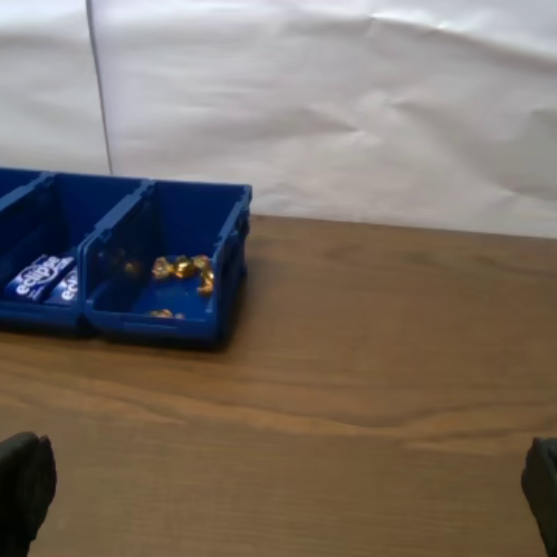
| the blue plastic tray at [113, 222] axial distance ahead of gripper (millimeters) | 291 |
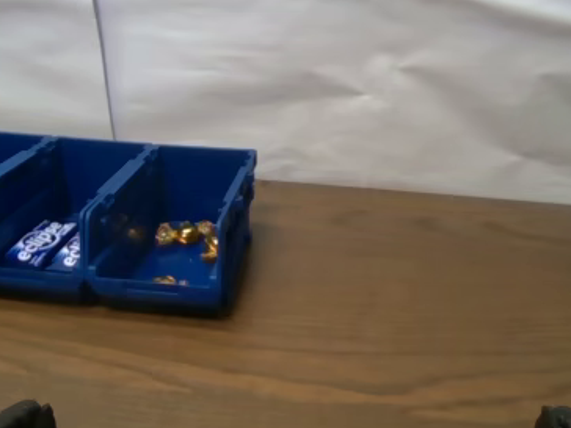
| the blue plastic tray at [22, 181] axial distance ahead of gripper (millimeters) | 331 |
